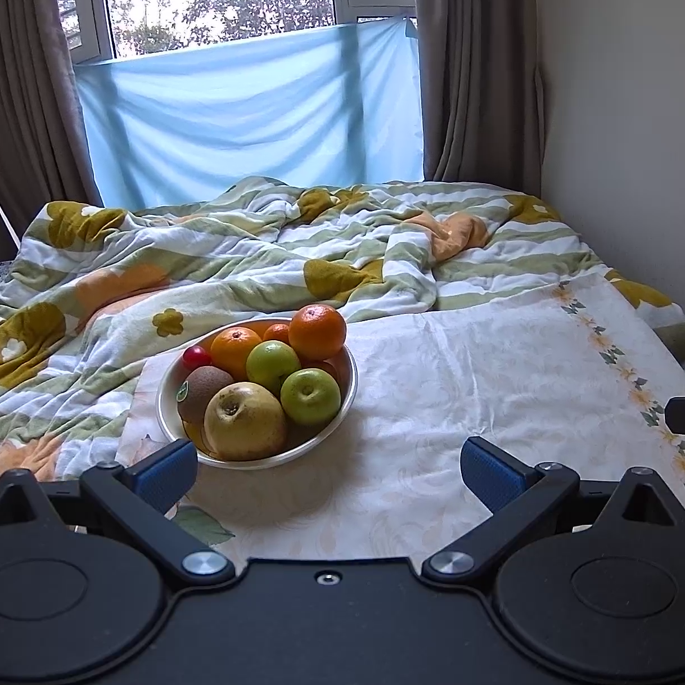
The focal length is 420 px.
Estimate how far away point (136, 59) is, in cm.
112.7
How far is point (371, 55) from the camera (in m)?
1.250
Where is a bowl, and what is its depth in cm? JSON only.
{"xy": [304, 440], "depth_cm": 35.1}
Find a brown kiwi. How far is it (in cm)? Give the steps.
Location: (194, 394)
Opposite edges: (181, 417), (219, 368)
Apparent span = √((219 - 181)² + (417 - 368)²) = 62 px
True span ≈ 5.9 cm
Depth = focal length × true span / apparent span = 420 × 5.9 / 62 = 40.0 cm
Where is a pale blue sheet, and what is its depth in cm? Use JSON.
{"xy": [326, 104], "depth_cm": 135.9}
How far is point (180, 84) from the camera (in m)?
1.228
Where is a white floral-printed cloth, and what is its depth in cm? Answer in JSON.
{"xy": [554, 371], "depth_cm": 40.7}
